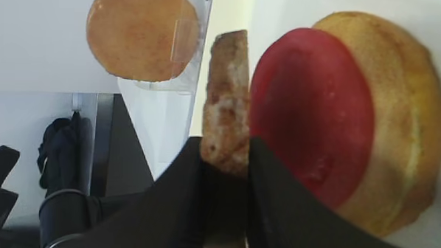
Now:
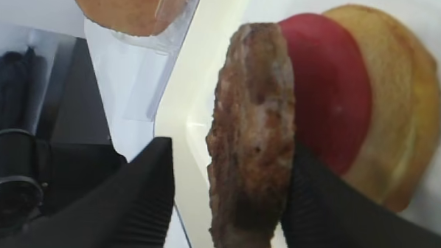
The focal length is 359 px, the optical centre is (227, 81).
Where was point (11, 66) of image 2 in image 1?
[60, 132]
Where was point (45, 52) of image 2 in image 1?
[88, 113]
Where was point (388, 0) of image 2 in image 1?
[372, 0]
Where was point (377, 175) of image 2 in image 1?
[392, 174]
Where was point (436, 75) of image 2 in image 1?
[431, 63]
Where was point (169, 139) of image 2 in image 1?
moved
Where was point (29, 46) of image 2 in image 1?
[74, 111]
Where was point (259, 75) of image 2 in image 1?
moved
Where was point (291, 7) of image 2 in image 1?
[289, 26]
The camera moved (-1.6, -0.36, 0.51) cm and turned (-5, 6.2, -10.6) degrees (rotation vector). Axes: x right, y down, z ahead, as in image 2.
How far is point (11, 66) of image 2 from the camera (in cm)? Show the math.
Same point in image 1: (60, 132)
Lens distortion: small
With the camera's turn undone = (60, 132) rotated by (5, -6.2, 10.6) degrees = (7, 66)
Parallax in x = 7 - 11 = -4 px, too small to triangulate
Estimated depth ~ 126.5 cm
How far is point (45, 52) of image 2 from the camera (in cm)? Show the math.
Same point in image 1: (88, 113)
Lens distortion: small
With the camera's turn undone = (88, 113) rotated by (5, -6.2, 10.6) degrees = (41, 51)
Parallax in x = 41 - 45 = -4 px, too small to triangulate
Estimated depth ~ 103.9 cm
